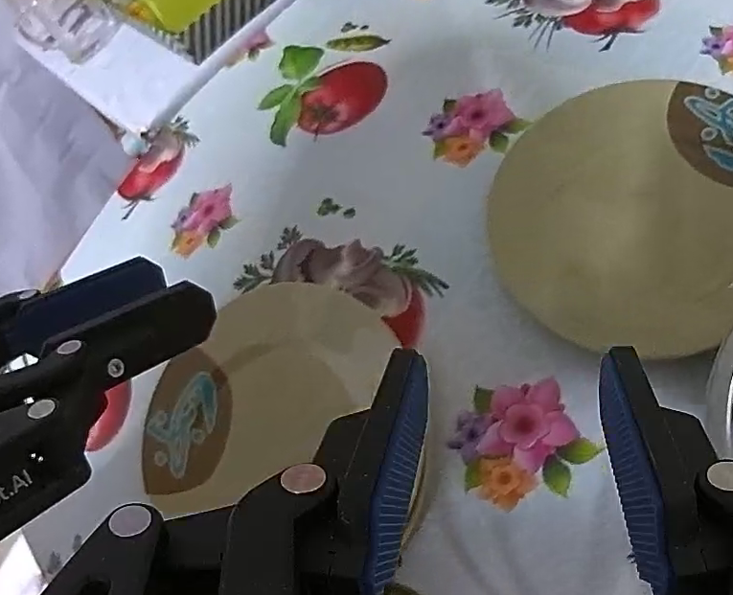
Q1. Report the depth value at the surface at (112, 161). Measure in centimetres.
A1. The depth is 115.8 cm.

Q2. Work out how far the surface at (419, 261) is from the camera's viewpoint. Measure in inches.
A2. The camera is 11.4 in from the surface at (419, 261).

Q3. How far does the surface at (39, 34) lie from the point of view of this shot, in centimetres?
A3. Around 79.2 cm.

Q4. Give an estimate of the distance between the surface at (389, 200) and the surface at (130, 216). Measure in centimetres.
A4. approx 21.6 cm

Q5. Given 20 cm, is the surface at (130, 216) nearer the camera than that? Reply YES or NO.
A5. NO

